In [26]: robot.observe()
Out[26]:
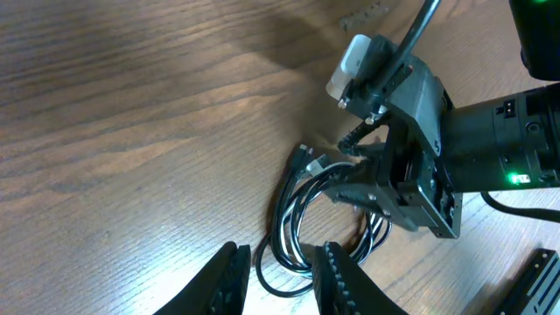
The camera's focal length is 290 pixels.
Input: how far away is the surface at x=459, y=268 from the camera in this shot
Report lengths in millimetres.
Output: 370
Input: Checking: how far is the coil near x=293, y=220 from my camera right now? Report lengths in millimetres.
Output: 263
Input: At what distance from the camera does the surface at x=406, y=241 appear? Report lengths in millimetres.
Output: 336
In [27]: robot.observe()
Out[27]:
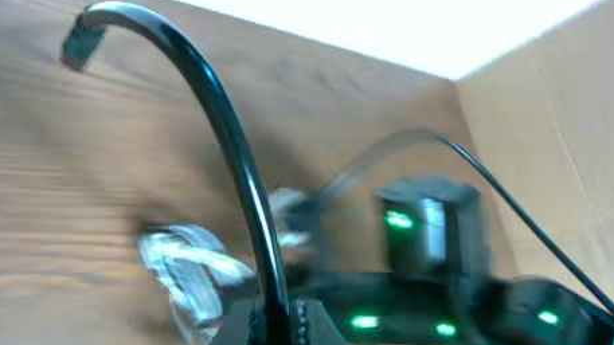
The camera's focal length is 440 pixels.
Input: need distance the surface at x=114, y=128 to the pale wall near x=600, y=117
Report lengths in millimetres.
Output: 838
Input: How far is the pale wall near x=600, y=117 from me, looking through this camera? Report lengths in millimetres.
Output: 833
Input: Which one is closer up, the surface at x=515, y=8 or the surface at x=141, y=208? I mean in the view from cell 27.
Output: surface at x=141, y=208
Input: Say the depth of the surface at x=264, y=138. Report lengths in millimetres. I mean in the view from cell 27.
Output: 583
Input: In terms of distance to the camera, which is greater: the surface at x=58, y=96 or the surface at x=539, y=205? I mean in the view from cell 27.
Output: surface at x=539, y=205
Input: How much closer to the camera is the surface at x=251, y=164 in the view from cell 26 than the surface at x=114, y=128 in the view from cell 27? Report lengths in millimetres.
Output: 181
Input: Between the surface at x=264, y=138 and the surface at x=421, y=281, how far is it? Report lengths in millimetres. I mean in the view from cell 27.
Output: 324
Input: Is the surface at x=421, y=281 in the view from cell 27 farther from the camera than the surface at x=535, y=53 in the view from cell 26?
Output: Yes.
